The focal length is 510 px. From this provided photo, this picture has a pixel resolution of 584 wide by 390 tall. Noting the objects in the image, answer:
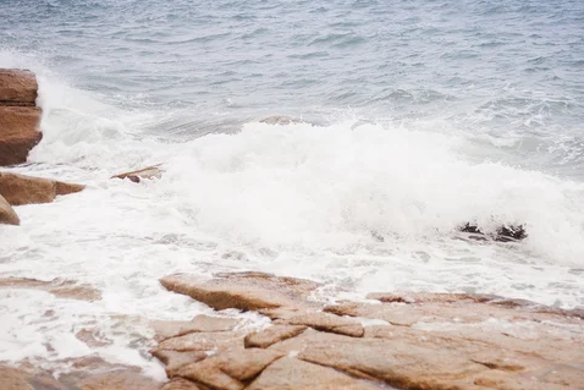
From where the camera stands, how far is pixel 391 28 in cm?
2005

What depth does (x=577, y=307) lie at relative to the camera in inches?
200

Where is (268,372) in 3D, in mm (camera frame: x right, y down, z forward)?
(-166, 1244, 3588)

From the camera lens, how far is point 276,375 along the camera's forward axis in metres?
3.54

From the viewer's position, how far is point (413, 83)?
14.4 m

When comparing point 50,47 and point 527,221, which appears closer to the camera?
point 527,221

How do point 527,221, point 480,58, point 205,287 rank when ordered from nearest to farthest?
1. point 205,287
2. point 527,221
3. point 480,58

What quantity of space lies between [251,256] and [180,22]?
2021 cm

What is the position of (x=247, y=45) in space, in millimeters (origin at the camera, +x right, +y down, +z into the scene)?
(-1709, -5736, 19775)

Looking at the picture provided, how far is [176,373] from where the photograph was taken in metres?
3.76

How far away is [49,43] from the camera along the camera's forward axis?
2098 centimetres

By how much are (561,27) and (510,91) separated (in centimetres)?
715

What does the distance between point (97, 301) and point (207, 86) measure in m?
11.5

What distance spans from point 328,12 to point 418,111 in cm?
1236

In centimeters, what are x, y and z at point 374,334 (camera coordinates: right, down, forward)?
(66, 112, 409)

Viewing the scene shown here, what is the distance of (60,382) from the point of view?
3.75 m

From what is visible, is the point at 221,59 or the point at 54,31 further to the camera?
the point at 54,31

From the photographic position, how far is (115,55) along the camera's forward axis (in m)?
19.3

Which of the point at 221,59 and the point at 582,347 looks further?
the point at 221,59

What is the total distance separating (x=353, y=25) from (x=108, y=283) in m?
17.9

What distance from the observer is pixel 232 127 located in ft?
38.4

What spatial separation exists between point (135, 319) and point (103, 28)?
2193 cm

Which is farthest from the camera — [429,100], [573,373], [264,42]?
[264,42]
